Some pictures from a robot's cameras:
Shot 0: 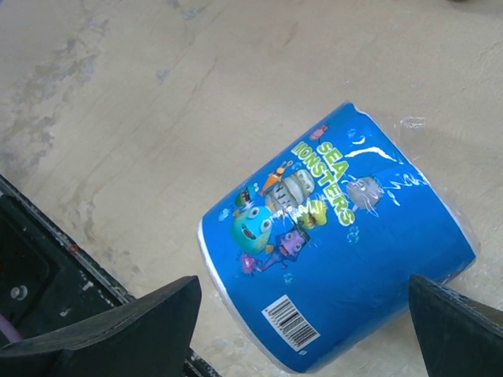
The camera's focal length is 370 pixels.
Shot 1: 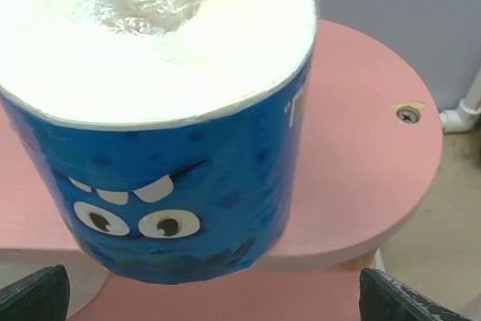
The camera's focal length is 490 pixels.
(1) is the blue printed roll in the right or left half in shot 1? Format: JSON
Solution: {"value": "left"}
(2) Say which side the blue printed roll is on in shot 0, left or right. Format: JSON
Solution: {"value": "right"}
